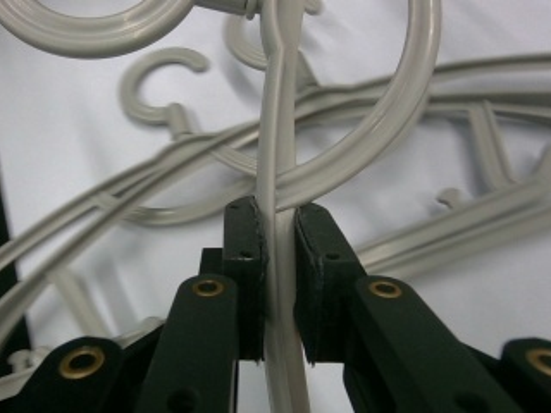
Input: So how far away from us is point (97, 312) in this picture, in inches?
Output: 7.3in.
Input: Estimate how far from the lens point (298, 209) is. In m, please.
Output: 0.103m.
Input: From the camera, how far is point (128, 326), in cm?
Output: 18.2cm.
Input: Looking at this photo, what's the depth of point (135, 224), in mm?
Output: 204mm.
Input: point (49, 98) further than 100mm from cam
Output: Yes.
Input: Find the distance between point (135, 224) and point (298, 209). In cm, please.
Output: 13.3cm.
